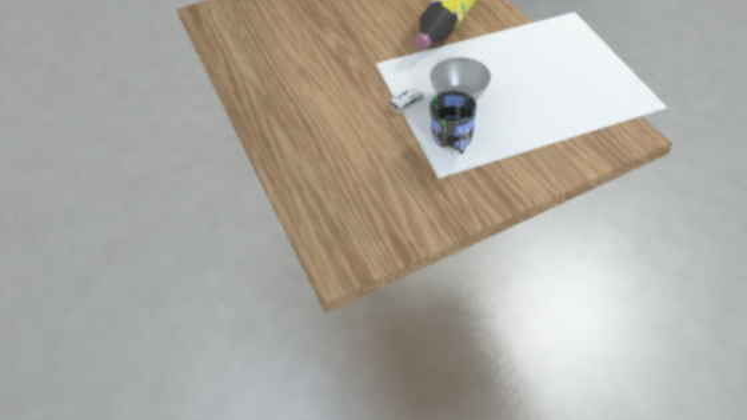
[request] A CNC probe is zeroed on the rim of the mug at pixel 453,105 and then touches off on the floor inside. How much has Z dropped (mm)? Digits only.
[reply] 61
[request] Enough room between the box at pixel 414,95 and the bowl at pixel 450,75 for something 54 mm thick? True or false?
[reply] false
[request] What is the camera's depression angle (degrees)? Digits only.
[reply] 51
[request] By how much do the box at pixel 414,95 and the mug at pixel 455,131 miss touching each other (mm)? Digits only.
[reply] 69
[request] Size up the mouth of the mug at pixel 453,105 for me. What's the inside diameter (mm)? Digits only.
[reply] 76
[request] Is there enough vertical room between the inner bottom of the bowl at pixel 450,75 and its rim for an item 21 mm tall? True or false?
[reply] true
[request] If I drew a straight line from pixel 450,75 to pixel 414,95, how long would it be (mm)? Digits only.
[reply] 80
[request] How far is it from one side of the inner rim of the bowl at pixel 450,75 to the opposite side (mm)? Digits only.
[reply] 108
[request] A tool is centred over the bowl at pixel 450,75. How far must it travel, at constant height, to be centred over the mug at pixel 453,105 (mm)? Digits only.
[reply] 98
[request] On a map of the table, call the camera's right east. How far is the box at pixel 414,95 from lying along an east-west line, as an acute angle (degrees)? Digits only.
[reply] 37
